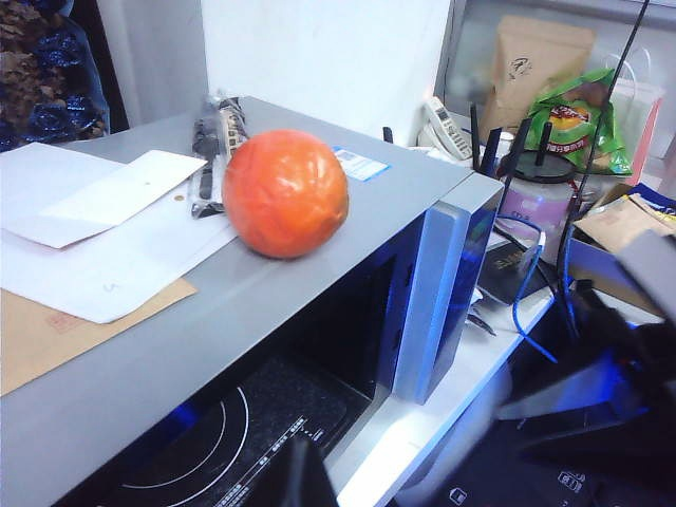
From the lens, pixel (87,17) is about 55.4 centimeters away.
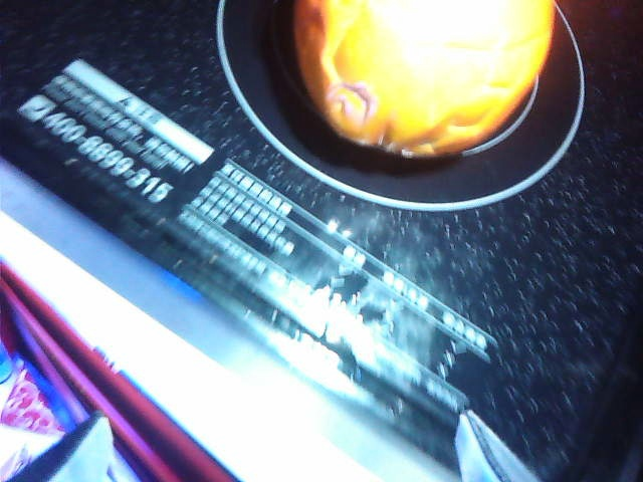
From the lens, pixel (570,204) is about 18.3 centimeters away.
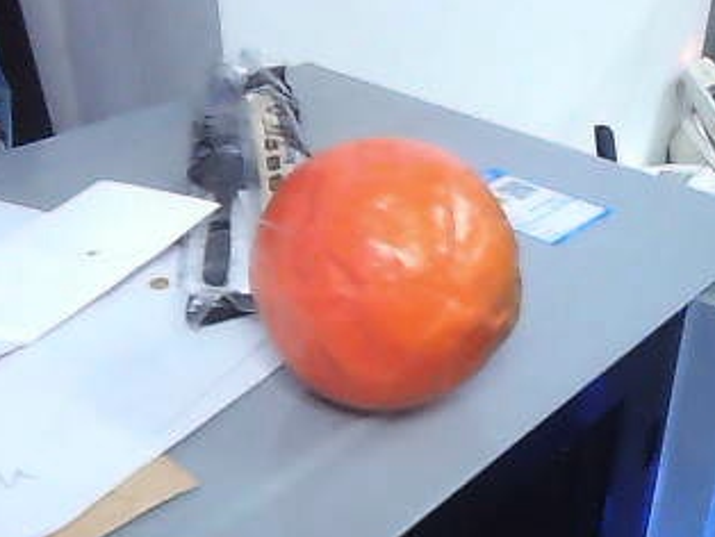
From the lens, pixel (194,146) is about 46.4 centimeters away.
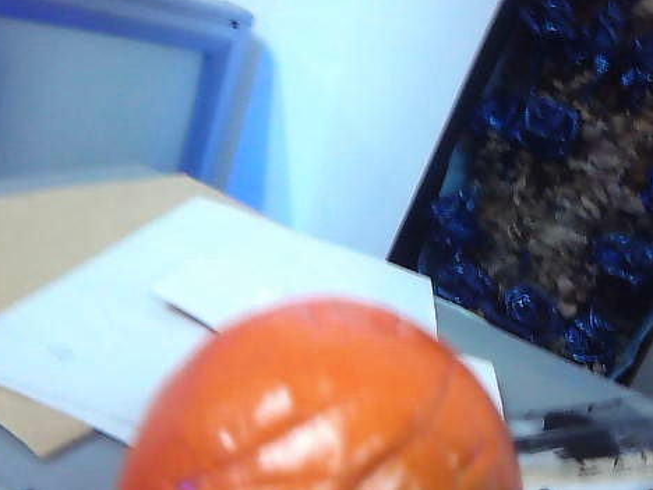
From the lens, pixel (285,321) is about 11.6 centimeters away.
